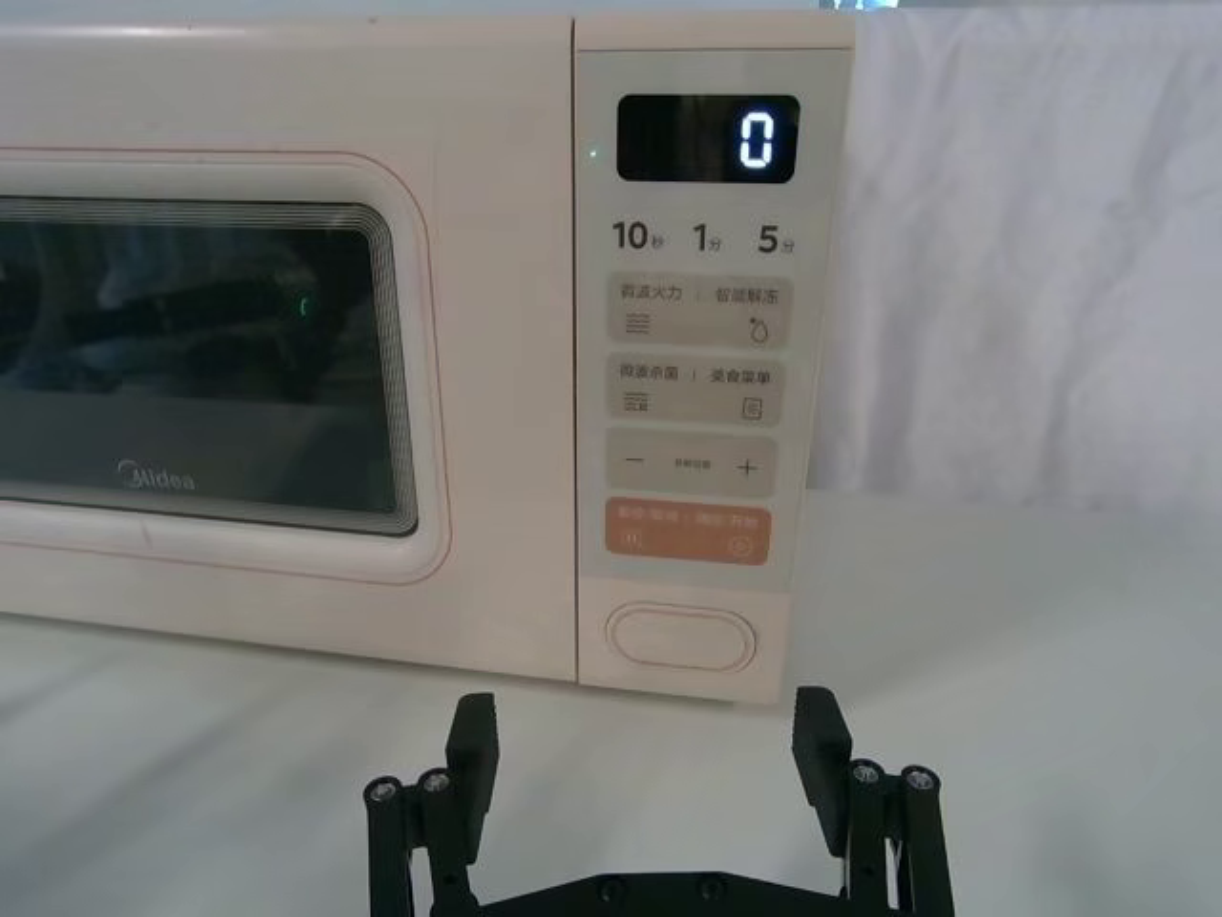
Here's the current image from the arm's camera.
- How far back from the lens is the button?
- 11.4 inches
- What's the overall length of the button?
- 2.3 inches
